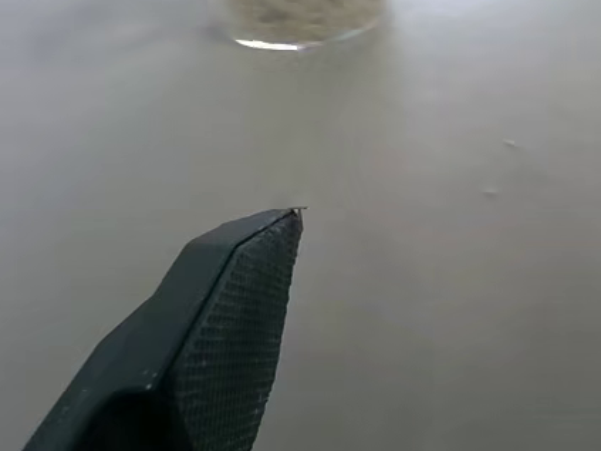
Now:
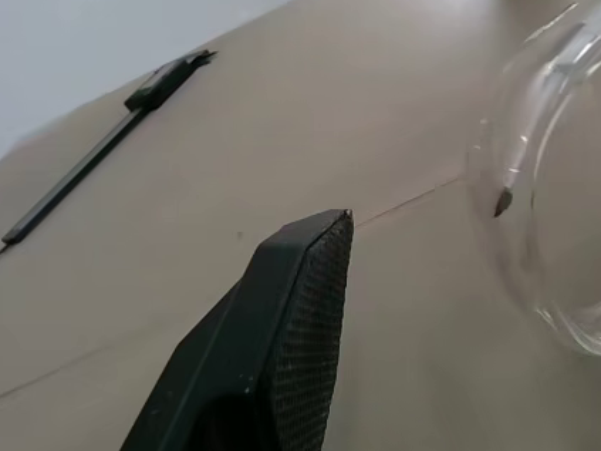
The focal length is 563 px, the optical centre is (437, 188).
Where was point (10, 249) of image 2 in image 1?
out of view
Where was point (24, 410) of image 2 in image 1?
out of view
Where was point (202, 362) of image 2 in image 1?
on the gripper
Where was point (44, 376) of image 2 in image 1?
out of view
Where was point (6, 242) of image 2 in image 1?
out of view
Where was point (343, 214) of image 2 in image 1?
on the gripper
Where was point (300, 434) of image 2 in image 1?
on the gripper
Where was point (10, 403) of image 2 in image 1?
out of view
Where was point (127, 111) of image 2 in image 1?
out of view
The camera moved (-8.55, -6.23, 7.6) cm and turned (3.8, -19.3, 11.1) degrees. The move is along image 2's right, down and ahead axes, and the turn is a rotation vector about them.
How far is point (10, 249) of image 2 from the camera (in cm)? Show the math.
In image 1: out of view, so can't triangulate
Depth by eye ≈ 34.6 cm
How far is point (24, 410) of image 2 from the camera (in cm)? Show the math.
In image 1: out of view, so can't triangulate
Depth by eye ≈ 20.3 cm
